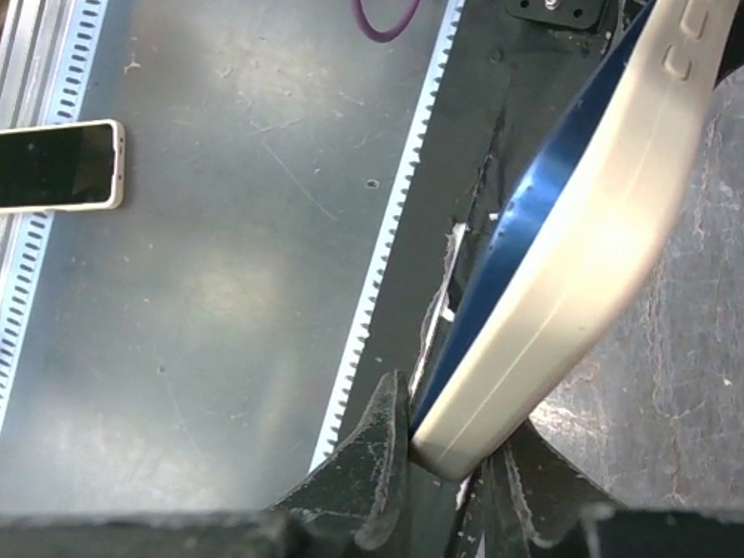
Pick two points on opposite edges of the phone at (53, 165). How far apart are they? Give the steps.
True size ≈ 7.9 cm
Edge pixels: (52, 126), (55, 210)
Size in pixels = √((55 − 52)² + (210 − 126)²) = 84 px
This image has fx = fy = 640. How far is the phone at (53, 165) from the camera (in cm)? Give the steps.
Depth = focal length × true size / size in pixels = 640 × 7.9 / 84 = 60.2 cm
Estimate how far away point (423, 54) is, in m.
0.492
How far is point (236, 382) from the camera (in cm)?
54.3
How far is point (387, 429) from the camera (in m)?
0.108
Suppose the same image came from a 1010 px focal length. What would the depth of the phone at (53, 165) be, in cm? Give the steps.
Depth = focal length × true size / size in pixels = 1010 × 7.9 / 84 = 95.0 cm
